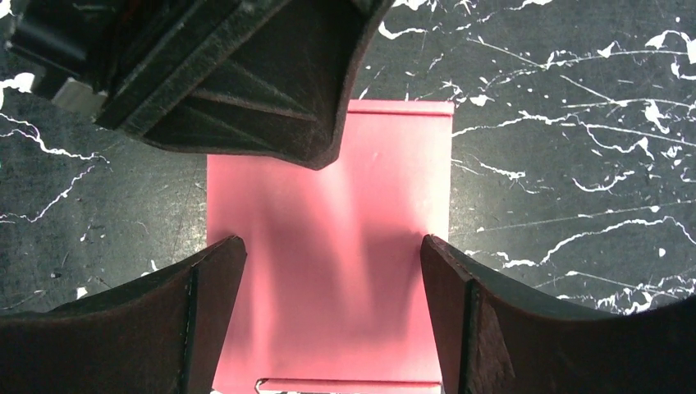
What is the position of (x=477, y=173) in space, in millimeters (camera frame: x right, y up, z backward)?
(69, 15, -191)

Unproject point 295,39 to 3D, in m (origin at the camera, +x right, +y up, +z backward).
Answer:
(-0.013, 0.040, -0.088)

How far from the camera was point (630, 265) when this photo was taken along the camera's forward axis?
0.684 feet

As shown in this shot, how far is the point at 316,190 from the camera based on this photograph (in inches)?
6.10

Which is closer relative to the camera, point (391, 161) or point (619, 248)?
point (391, 161)

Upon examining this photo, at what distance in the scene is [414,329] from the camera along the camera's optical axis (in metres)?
0.156

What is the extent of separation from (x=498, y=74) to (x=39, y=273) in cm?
24.7

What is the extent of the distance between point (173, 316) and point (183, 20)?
2.66 inches

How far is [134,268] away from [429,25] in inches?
7.48

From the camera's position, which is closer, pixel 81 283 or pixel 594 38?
pixel 81 283

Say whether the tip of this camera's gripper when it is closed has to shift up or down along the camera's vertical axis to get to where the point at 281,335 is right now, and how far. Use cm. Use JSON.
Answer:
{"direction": "down", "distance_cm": 4.1}

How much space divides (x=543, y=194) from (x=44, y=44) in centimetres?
21.3

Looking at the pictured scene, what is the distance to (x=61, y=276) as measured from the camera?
163 mm

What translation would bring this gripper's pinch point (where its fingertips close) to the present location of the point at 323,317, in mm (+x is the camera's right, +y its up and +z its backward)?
(-3, -33, -6)

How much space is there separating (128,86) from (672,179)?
0.276 meters

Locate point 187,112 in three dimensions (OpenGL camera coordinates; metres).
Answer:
(-0.044, 0.024, -0.097)

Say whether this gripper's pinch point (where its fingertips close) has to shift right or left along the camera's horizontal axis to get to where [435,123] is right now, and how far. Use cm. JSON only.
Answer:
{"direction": "right", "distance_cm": 4.6}

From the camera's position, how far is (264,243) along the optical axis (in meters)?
0.154

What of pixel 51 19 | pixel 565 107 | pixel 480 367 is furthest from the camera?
pixel 565 107

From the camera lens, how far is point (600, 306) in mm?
207

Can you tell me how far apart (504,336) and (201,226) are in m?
0.144

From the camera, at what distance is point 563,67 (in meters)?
0.197

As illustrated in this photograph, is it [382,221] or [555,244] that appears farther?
[555,244]

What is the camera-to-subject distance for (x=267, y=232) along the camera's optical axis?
0.507 ft

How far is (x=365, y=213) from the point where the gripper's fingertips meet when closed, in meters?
0.021

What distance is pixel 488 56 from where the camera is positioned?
0.190m

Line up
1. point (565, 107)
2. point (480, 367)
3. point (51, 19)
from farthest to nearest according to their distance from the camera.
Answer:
point (565, 107) → point (480, 367) → point (51, 19)
